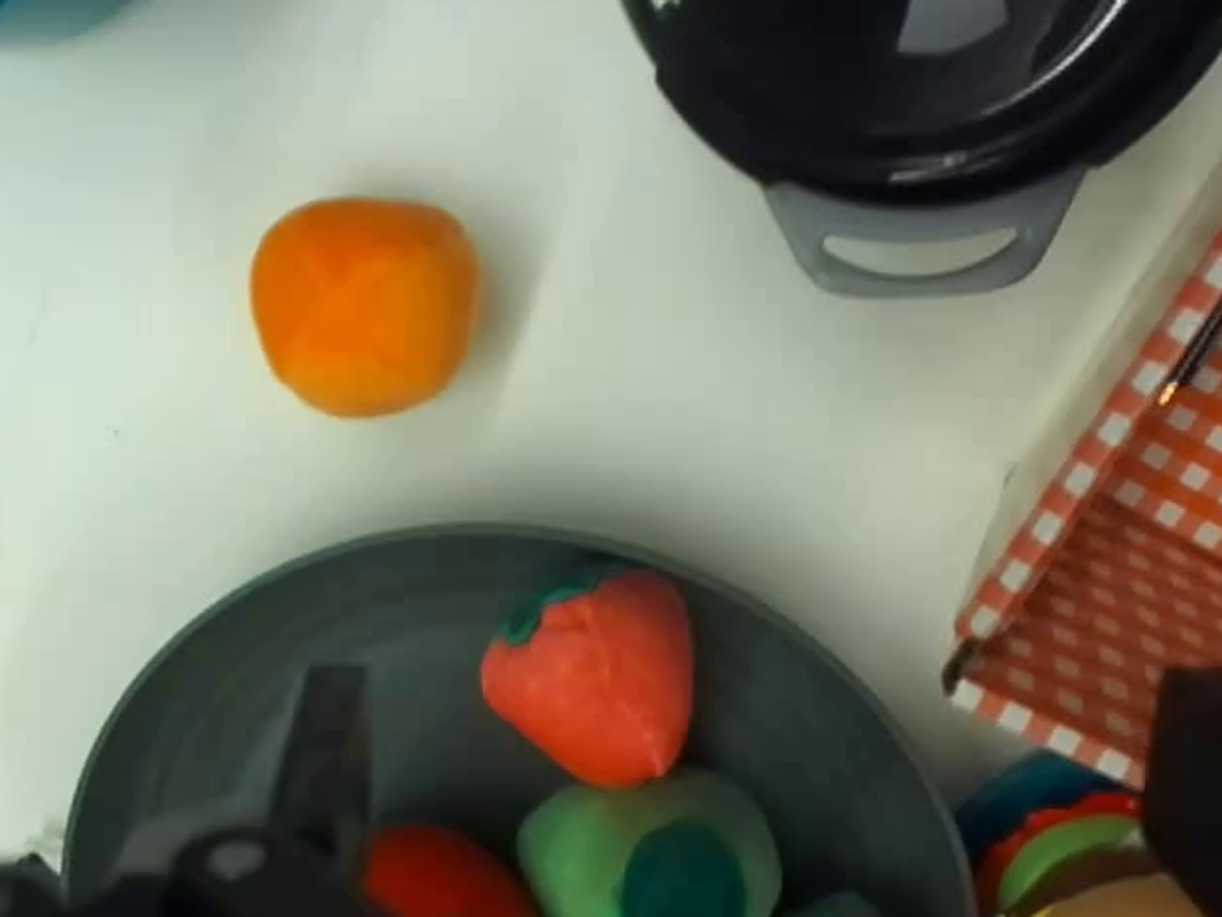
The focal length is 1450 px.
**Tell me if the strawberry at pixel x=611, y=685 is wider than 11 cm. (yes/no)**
No.

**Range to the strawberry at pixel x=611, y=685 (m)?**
0.347 m.

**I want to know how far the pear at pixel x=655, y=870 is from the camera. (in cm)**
33.4 cm.

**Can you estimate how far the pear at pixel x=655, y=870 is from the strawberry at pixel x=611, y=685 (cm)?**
4.4 cm.

